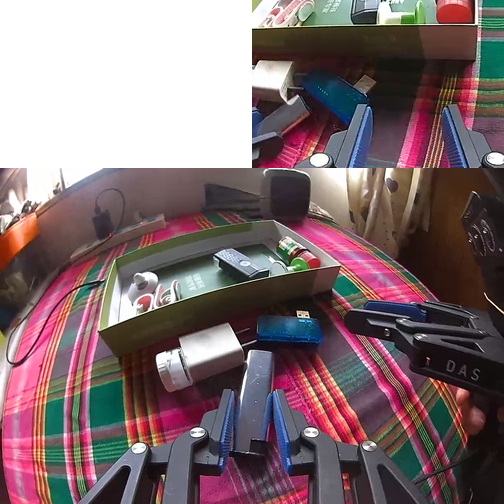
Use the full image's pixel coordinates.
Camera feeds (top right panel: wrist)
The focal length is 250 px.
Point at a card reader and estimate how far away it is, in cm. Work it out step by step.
Pixel: (333, 93)
Edges: (322, 106), (344, 80)
Size in pixels = √((344 − 322)² + (106 − 80)²) = 34 px
Real size ≈ 2.3 cm
Depth = focal length × real size / size in pixels = 250 × 2.3 / 34 = 16.9 cm
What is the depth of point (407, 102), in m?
0.165
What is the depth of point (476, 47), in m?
0.166
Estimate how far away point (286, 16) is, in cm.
23.8
